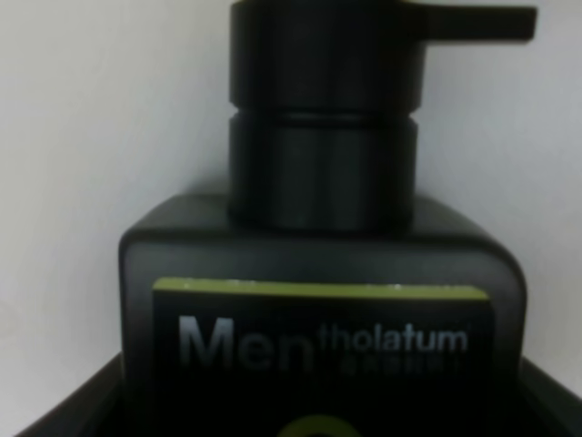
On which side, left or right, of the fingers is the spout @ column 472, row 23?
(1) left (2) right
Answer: (2)
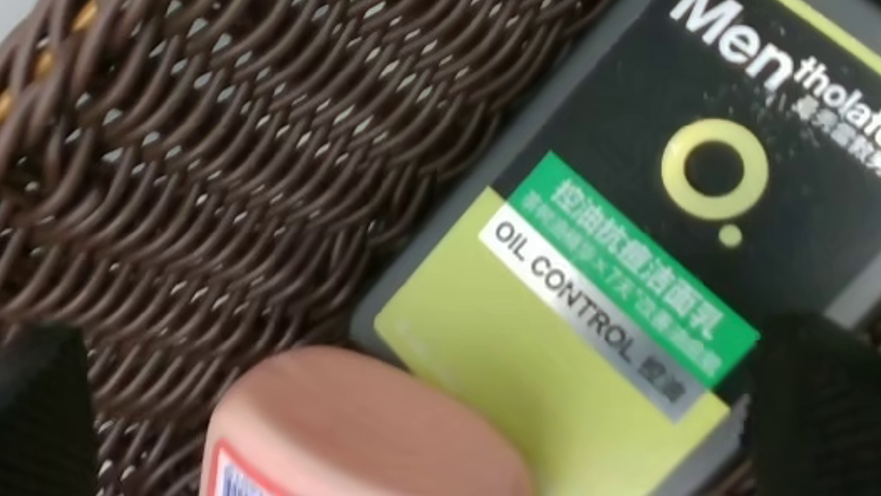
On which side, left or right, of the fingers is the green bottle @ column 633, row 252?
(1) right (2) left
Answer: (1)
